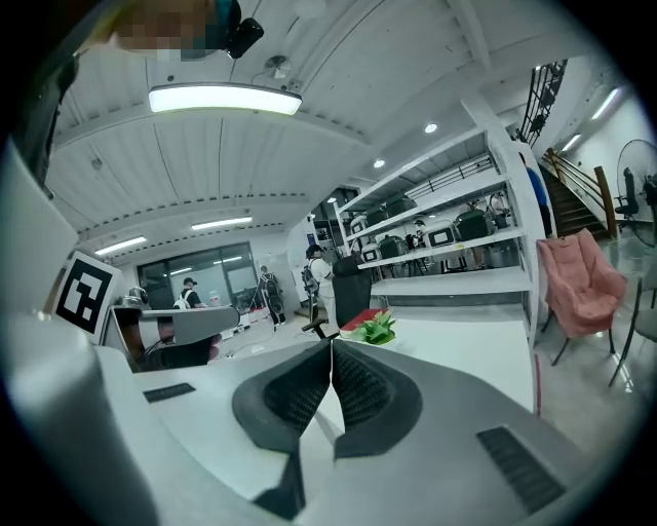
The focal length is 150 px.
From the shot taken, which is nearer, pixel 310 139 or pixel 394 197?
pixel 394 197

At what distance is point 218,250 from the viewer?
397.8cm

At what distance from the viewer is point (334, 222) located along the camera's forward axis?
6655 millimetres

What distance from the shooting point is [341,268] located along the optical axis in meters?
1.41

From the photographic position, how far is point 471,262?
2.55 m

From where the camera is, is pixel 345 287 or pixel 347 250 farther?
pixel 347 250

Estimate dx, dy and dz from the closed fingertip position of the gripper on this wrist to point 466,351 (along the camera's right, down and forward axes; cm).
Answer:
(44.9, 23.4, 26.5)

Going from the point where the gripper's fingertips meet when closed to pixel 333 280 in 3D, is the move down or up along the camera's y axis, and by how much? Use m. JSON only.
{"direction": "down", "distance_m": 0.113}

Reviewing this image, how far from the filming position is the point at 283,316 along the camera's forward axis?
3785 millimetres

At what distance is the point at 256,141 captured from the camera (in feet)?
5.02

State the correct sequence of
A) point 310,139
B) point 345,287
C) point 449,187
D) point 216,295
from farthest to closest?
point 449,187
point 216,295
point 310,139
point 345,287

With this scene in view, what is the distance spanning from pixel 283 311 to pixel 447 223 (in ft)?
12.68

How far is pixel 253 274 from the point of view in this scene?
443.2cm

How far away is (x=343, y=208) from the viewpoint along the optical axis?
207.6 centimetres

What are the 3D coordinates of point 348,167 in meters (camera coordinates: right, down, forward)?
(0.290, -1.740, 2.504)

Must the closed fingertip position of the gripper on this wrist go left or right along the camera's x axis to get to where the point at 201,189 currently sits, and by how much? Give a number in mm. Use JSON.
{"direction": "left", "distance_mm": 2140}

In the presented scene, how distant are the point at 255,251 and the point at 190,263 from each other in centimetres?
196.2

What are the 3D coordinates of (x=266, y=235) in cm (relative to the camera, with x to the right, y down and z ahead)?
(-213.5, -93.8, 472.9)

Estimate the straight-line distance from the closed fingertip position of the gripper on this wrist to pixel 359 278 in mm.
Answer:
1174

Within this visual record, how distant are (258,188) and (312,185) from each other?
1153mm

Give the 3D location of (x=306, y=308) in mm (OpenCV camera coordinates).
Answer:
(-742, 1260, 4294)

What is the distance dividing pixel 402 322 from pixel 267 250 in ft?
15.41

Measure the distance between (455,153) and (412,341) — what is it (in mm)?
1694

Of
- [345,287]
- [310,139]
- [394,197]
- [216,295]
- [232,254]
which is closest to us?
[345,287]

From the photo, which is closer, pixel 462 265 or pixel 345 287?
pixel 345 287

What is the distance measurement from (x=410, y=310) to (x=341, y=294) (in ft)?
4.52

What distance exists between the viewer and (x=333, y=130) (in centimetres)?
157.7
